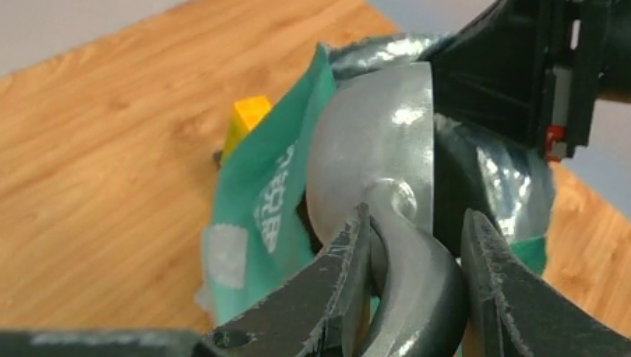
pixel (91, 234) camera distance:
58.8 cm
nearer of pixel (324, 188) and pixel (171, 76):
pixel (324, 188)
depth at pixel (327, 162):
19.0 cm
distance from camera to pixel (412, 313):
10.8 cm
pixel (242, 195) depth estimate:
34.5 cm
